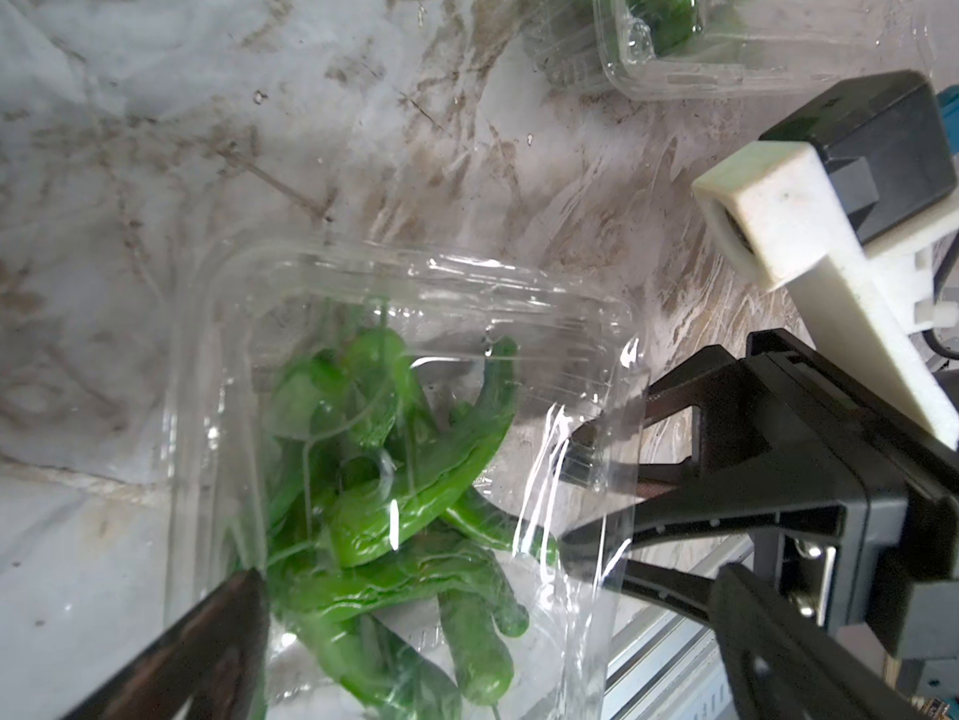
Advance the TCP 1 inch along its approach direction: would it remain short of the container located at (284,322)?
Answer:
Yes
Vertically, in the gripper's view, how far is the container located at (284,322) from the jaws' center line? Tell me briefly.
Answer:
Roughly 0.9 inches up.
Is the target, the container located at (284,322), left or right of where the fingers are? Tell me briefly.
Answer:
Left, I think.
